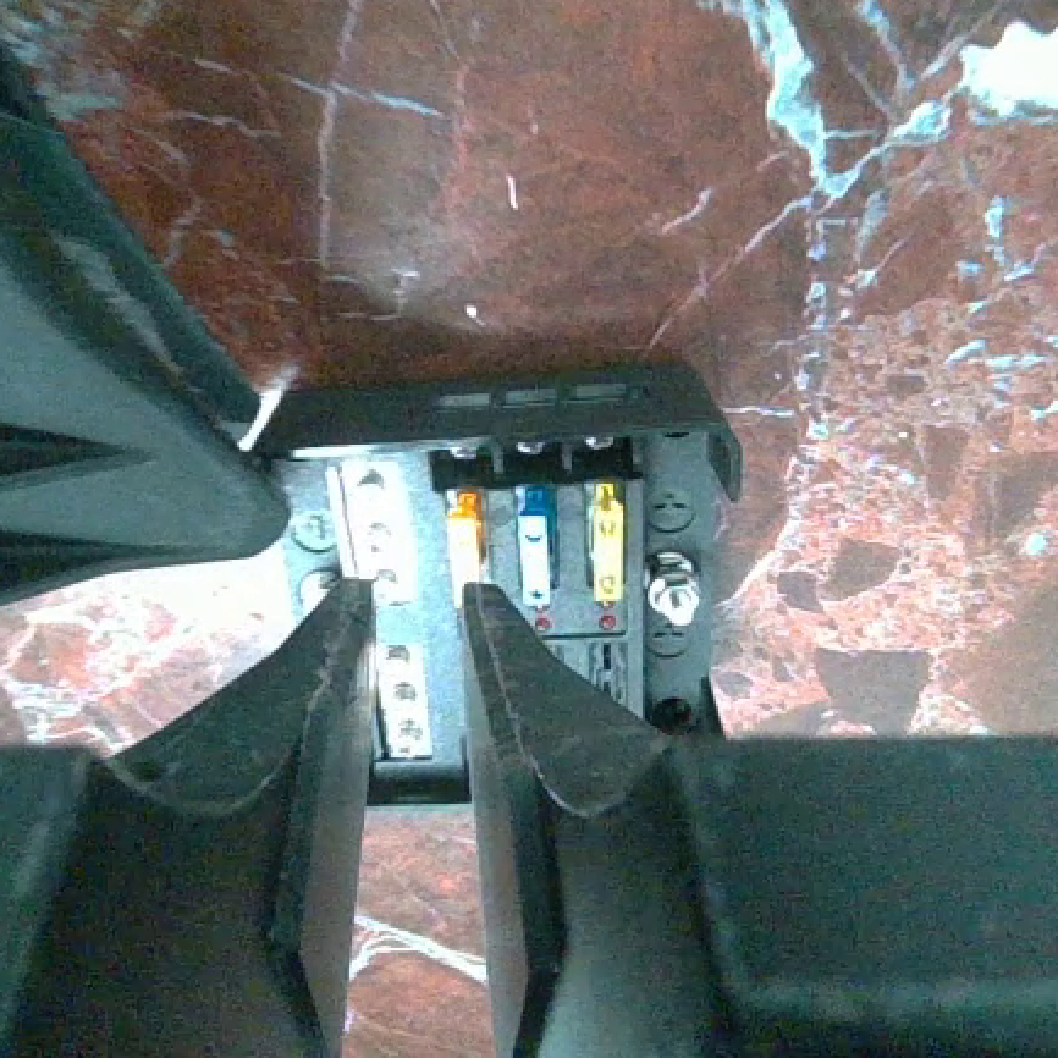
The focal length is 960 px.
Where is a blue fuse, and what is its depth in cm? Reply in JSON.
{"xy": [533, 521], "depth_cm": 17.3}
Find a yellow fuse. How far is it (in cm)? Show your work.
Pixel: (604, 494)
Edges: (608, 482), (608, 604)
Apparent size = 604 - 482 = 122 px
Actual size ~ 2.2 cm
Distance from the camera = focal length * actual size / apparent size = 960 * 2.2 / 122 = 17.3 cm
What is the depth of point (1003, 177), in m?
0.17
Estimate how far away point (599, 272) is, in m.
0.18
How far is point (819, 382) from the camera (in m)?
0.18
